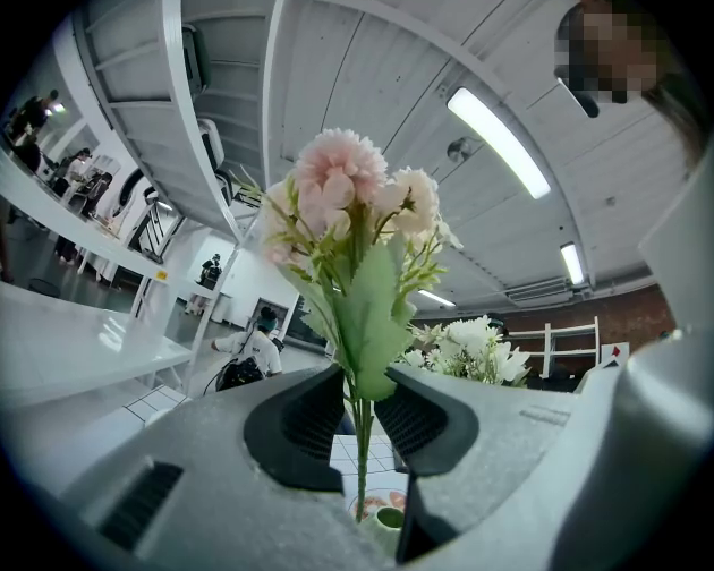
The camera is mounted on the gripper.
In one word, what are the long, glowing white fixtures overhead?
Lights
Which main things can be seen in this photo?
Flowers, people, a gripper, a white ceiling
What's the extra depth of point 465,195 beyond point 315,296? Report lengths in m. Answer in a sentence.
The difference in camera distance, point 465,195 minus point 315,296, is 1.65 m.
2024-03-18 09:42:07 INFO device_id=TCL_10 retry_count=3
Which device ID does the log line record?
TCL_10
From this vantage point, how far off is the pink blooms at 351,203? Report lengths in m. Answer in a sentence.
Seen from the camera, the pink blooms at 351,203 lies at a depth of 0.10 m.
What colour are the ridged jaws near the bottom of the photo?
The ridged jaws are black.
